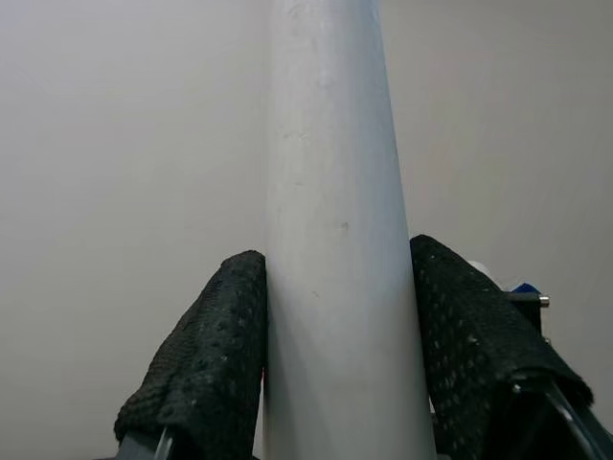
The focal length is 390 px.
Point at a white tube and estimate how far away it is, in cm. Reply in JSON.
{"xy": [348, 395], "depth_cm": 7.4}
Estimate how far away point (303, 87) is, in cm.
9.2
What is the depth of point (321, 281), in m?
0.080
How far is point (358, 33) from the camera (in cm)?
9.5
